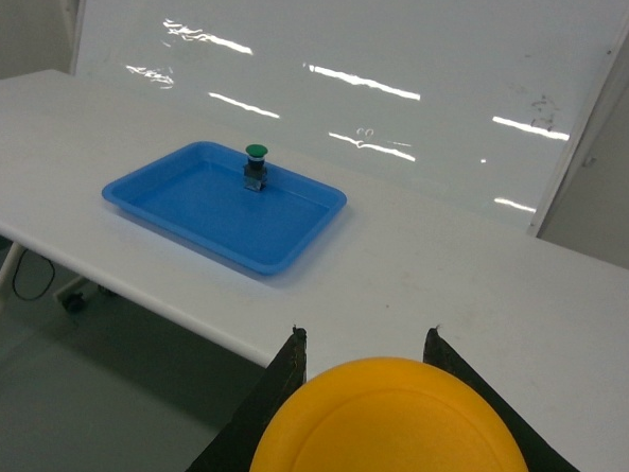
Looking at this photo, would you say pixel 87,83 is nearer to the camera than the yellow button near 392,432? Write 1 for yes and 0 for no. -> 0
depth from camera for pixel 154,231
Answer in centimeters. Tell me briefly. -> Maybe 63.0 cm.
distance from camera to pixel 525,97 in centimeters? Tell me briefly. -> The camera is 76.2 cm from pixel 525,97.
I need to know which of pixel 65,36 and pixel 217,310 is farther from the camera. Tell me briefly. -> Pixel 65,36 is deeper.
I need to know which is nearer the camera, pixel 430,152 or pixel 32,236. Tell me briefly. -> Pixel 32,236 is closer.
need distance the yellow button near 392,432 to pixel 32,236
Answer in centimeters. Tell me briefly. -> Around 66.4 cm, point to point.
